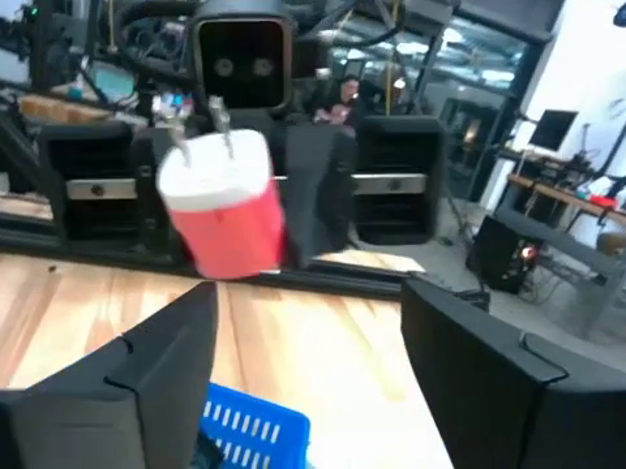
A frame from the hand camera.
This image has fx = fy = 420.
- How far does the camera sit from point column 428, row 434 in m?
- 0.39 m
- Looking at this photo, is point column 526, row 21 or point column 608, row 181 farther from where the picture was taken?
- Point column 526, row 21
- So how far is point column 161, row 146 from point column 575, row 72 in m?
- 5.10 m
